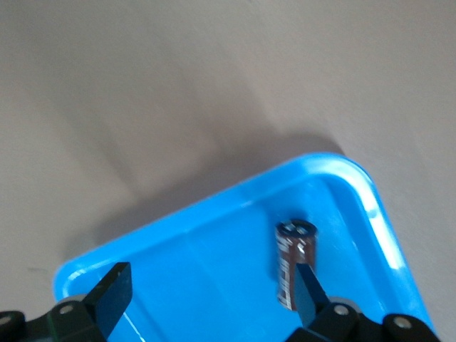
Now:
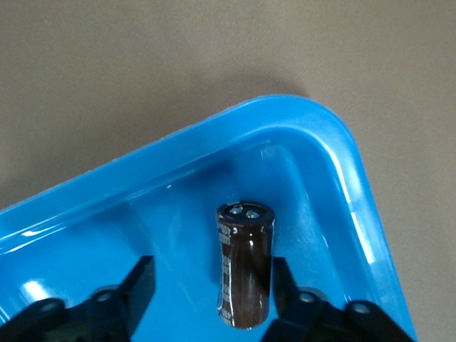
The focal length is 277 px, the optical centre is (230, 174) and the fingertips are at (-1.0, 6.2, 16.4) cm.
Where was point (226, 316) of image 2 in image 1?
[284, 302]
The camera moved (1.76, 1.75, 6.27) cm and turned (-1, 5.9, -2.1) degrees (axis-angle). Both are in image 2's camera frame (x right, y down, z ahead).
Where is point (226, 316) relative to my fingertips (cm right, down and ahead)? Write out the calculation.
Match in image 1: (284, 302)
Lens distortion: small
Corrected for the turn = (284, 302) rotated by (1, -5.9, 2.1) degrees = (250, 296)
Disparity in x = 250 - 226 = 24 px
Pixels from centre = 250 - 230 = 20 px
Depth = (focal length · move right - pixels from centre · move ahead) / disparity = (277 · 1.76 - 20 · 6.27) / 24 = (487.52 - 125.4) / 24 = 362.12 / 24 = 15.1 cm
Right of the camera = (x - centre x) · depth / focal length = (226 - 230) · 15.1 / 277 = -0.2 cm
Down from the camera = (y - centre y) · depth / focal length = (316 - 174) · 15.1 / 277 = 7.7 cm
Offset = (right, down, depth) - fingertips = (-0.2, 7.7, 15.1) - (-1.0, 6.2, 16.4) = (0.8, 1.5, -1.3) cm
Is that point where the fingertips would close? maybe
